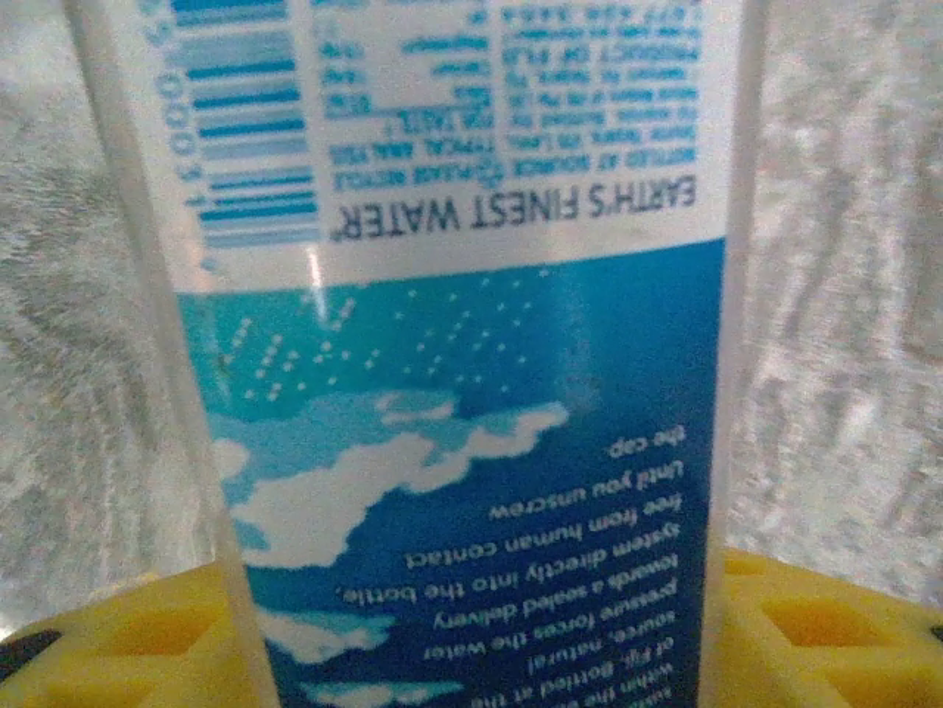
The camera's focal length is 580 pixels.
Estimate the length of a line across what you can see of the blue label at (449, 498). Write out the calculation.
Physical size ≈ 4.4 cm
Edges: (235, 521), (708, 472)
Size in pixels = √((708 − 235)² + (521 − 472)²) = 476 px
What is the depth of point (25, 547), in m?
0.10
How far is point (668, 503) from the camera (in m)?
0.05
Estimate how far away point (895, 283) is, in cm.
18.8
